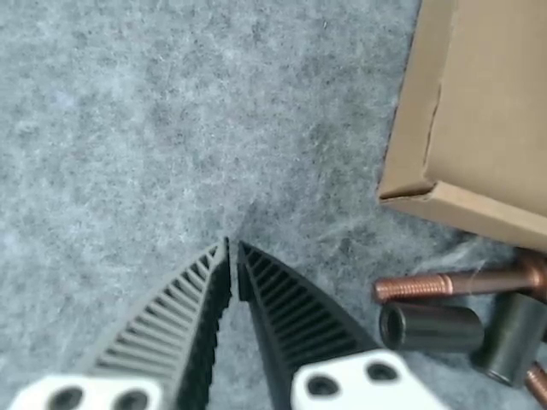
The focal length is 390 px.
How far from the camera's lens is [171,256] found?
146mm

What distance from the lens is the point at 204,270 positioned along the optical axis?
0.361 feet

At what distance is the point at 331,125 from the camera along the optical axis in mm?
162

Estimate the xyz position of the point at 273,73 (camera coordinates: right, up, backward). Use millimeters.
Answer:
(1, 55, -162)

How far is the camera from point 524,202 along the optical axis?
0.169 meters

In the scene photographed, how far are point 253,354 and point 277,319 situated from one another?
59 millimetres

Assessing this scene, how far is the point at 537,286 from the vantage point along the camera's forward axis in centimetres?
15.3

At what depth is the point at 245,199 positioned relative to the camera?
15.3 cm

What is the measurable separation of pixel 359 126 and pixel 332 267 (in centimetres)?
6.0

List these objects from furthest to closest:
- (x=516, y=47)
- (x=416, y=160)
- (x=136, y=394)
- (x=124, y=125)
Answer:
(x=516, y=47)
(x=124, y=125)
(x=416, y=160)
(x=136, y=394)

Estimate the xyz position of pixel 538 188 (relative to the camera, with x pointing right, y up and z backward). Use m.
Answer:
(0.118, 0.008, -0.171)

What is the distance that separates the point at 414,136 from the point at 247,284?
0.077 m

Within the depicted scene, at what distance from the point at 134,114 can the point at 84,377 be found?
0.106 metres

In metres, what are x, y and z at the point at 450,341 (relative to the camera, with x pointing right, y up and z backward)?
(0.066, -0.050, -0.142)

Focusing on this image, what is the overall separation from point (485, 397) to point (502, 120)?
0.390 ft

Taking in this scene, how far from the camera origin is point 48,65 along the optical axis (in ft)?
0.493

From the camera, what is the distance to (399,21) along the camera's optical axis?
0.571ft

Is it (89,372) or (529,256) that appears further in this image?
(529,256)

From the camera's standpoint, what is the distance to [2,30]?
15.0cm

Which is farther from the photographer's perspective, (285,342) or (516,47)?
(516,47)

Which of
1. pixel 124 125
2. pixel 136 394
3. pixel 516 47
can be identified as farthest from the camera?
pixel 516 47

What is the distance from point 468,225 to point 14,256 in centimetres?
16.7

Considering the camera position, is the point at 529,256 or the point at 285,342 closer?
the point at 285,342
